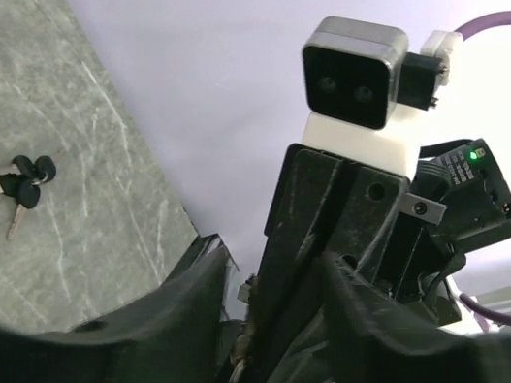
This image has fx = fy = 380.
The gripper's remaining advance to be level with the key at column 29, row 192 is 0.172 metres.
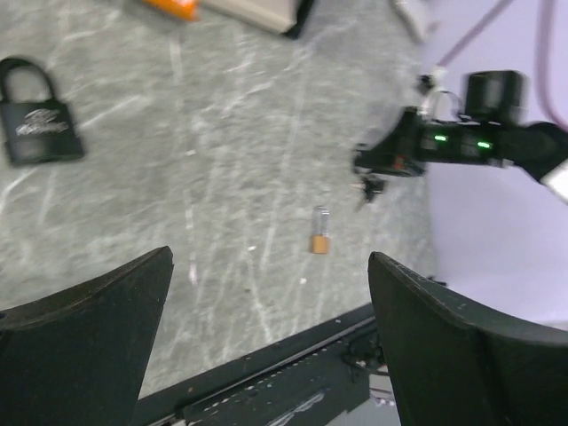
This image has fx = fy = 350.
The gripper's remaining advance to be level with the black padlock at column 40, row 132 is 0.147 metres.
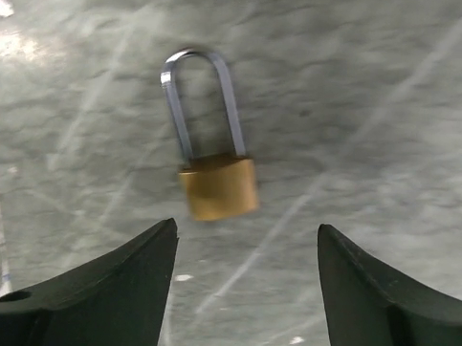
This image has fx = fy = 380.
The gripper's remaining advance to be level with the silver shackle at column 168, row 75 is 0.038 metres.
